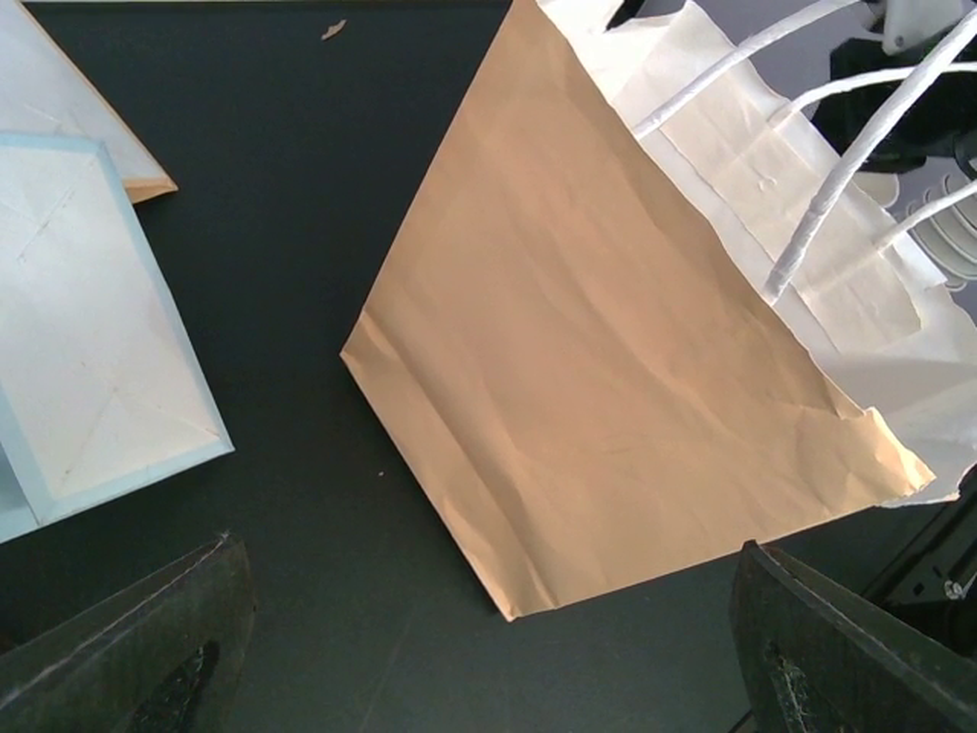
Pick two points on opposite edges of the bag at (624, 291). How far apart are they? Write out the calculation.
Physical span ≈ 20.1 cm
Edges: (483, 65), (779, 537)
Apparent span = √((779 - 483)² + (537 - 65)²) = 557 px
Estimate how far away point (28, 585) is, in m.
0.308
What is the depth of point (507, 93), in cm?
22.2
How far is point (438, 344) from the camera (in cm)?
31.3
